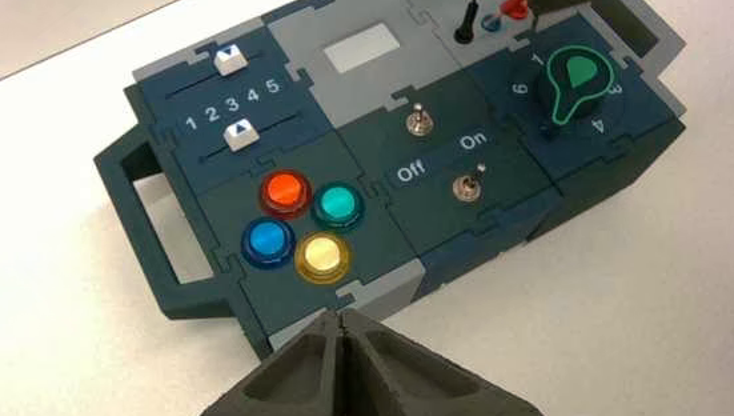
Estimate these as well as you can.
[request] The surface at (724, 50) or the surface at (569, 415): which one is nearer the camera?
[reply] The surface at (569, 415) sits closer.
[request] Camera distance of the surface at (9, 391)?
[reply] Roughly 358 mm.
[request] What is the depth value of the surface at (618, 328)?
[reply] The depth is 415 mm.
